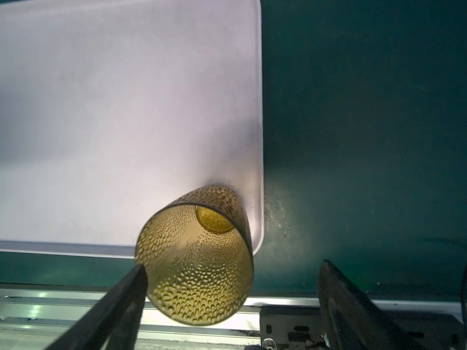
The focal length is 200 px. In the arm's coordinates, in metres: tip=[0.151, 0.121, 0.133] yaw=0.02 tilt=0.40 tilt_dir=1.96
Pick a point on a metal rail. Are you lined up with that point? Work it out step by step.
Metal rail: pixel (279, 302)
Spot straight below the gripper: (242, 199)
Gap right in the image ~ 0.043 m
Gap up in the image ~ -0.111 m
Image right, in the arm's axes = (cos(yaw), sin(yaw)) = (cos(0.02), sin(0.02)) = (1.000, 0.020)
Image up, in the arm's axes = (-sin(yaw), cos(yaw)) = (-0.020, 1.000)
Move = gap right * image right + gap up * image up = 0.043 * (1.000, 0.020) + (-0.111) * (-0.020, 1.000) = (0.045, -0.110) m
New position = tip + move = (0.151, 0.121) + (0.045, -0.110) = (0.196, 0.011) m
Distance to move = sqrt(0.045**2 + (-0.110)**2) = 0.119 m
Lined up (within 0.02 m)? 0.119 >= 0.02, so no
